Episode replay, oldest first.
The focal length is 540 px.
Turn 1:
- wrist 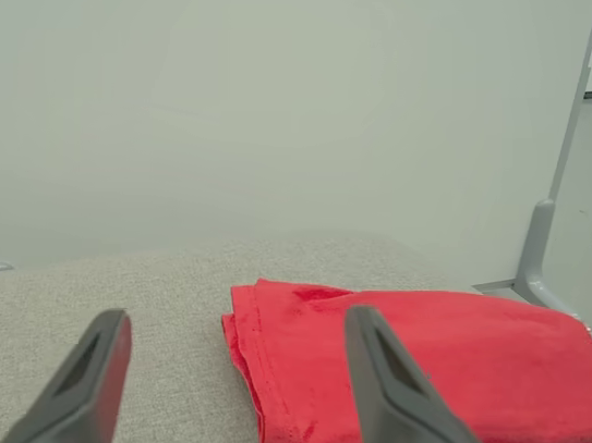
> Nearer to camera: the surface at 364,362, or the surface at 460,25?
the surface at 364,362
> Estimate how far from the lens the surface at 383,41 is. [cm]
83.7 cm
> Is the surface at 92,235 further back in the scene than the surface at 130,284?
yes
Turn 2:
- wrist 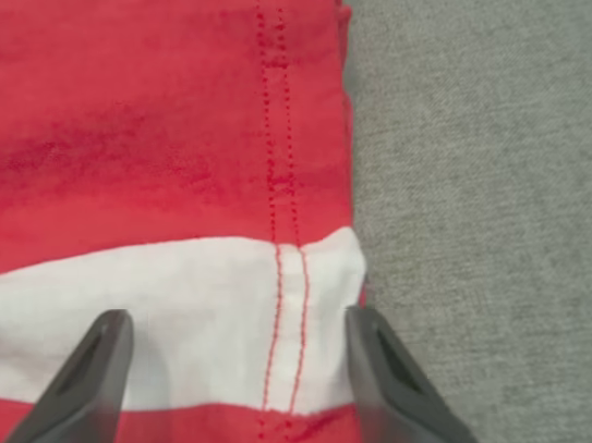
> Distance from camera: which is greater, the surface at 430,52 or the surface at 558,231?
the surface at 430,52
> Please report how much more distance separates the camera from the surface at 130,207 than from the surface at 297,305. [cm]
2.2 cm
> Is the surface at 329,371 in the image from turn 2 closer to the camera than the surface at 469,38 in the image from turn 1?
yes
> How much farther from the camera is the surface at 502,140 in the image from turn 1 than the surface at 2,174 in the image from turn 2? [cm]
84.1 cm
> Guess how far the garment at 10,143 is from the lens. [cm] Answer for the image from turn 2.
13.1 cm
